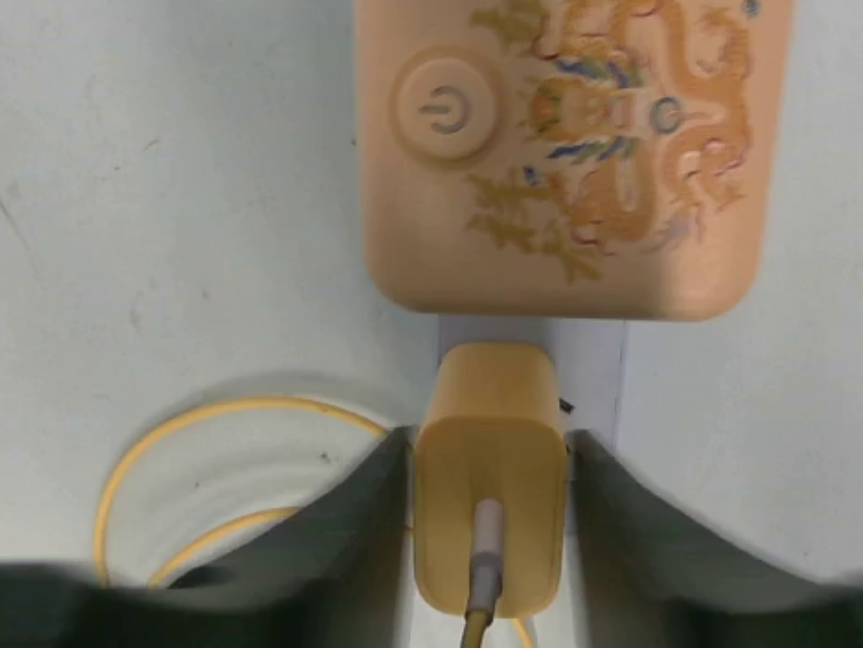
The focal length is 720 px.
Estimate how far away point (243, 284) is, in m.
0.191
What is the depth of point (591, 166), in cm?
9.5
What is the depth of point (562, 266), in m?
0.100
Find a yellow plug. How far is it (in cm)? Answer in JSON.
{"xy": [492, 435], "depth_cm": 12.2}
